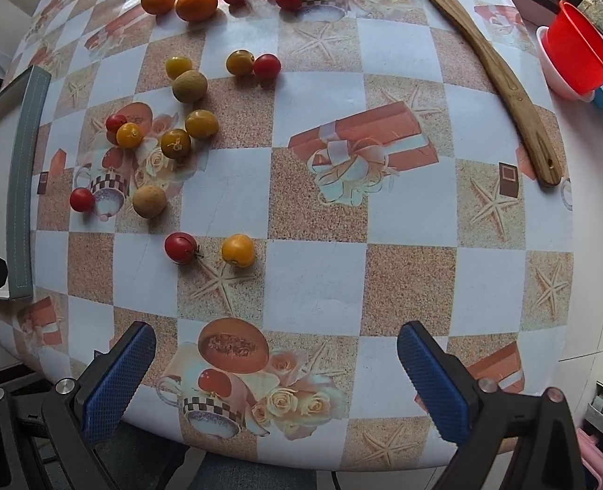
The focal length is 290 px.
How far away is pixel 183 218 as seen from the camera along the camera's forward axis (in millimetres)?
197

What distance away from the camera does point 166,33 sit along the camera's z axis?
0.200m

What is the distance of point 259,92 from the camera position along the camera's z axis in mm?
192

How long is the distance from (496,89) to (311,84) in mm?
160

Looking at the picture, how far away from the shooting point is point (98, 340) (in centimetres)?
20.1

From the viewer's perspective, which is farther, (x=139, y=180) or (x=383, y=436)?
(x=139, y=180)

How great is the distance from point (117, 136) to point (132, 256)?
10.0 centimetres

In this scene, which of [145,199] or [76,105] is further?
[76,105]

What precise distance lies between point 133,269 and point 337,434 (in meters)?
0.203

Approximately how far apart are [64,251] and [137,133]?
138 millimetres

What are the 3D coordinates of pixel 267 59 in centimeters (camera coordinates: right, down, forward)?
(-2.2, -13.3, 17.4)

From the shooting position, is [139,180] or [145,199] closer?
[145,199]

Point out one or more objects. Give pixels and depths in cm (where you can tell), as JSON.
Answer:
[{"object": "red bucket", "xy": [582, 54]}, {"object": "red tomato", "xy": [180, 247], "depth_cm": 17.8}, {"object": "yellow tomato", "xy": [238, 250], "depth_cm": 17.5}, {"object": "long wooden board", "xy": [493, 58]}]

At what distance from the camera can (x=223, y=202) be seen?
0.637 ft

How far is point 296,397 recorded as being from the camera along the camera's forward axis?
0.184 m

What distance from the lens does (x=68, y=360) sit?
201 mm

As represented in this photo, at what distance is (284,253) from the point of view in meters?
0.191

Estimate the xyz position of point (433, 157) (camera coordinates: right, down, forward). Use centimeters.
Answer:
(9.4, -6.1, 18.2)
